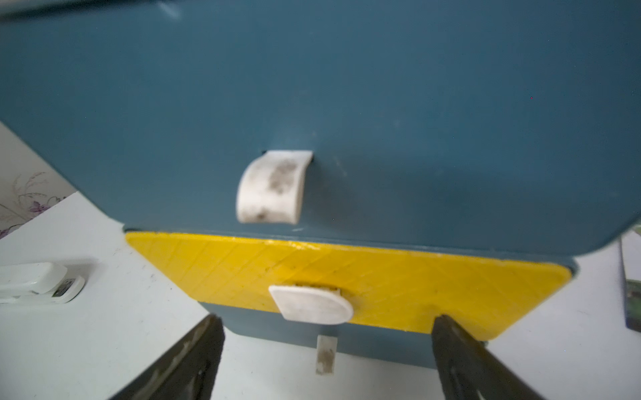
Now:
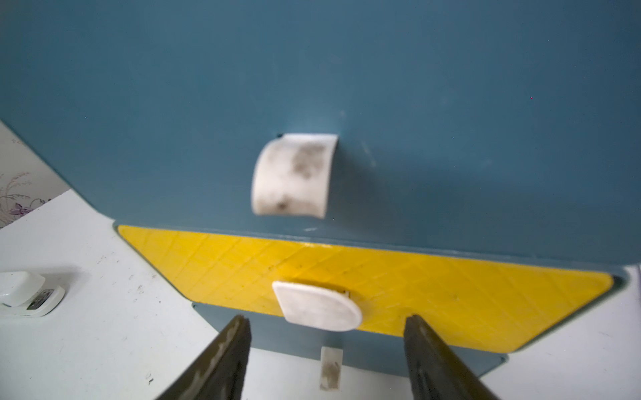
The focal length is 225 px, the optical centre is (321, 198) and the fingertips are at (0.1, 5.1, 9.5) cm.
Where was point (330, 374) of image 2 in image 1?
[325, 360]
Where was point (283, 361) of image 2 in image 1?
[283, 349]
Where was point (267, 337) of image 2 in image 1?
[270, 330]
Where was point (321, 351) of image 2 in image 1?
[317, 339]
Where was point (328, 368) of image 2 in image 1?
[323, 354]
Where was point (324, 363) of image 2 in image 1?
[319, 350]
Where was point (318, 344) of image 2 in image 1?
[315, 334]
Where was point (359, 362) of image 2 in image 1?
[353, 350]
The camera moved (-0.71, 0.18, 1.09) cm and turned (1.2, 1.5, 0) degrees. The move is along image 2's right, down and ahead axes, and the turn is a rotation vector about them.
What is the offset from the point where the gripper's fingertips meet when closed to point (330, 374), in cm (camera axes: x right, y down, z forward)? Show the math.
Match in image 1: (325, 360)
Lens distortion: small
Without the rotation = (325, 360) rotated by (-1.2, -1.5, 0) degrees = (319, 367)
Disparity in x = 319 - 330 = -11 px
Pixels from centre = 319 - 321 = -2 px
Depth = (focal length * move right - pixels from centre * move ahead) / disparity = (225 * (-0.71) - (-2) * 1.09) / (-11) = (-159.75 - (-2.18)) / (-11) = -157.57 / (-11) = 14.3 cm
Right of the camera ~ 0.6 cm
Down from the camera ~ 10.4 cm
From the fingertips = (right, down, depth) - fingertips = (0.6, 10.4, 14.3) - (0.1, 5.1, 9.5) = (0.5, 5.3, 4.8) cm
Between the fingers? no
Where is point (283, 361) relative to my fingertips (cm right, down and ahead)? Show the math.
Match in image 1: (283, 349)
Lens distortion: small
Without the rotation = (283, 349) rotated by (-1.2, -1.5, 0) degrees = (276, 357)
Disparity in x = 276 - 283 = -7 px, too small to triangulate
Depth by eye ~ 18.3 cm
Right of the camera ~ -3.1 cm
Down from the camera ~ 12.4 cm
From the fingertips = (right, down, depth) - fingertips = (-3.1, 12.4, 18.3) - (0.1, 5.1, 9.5) = (-3.2, 7.3, 8.8) cm
Between the fingers? no
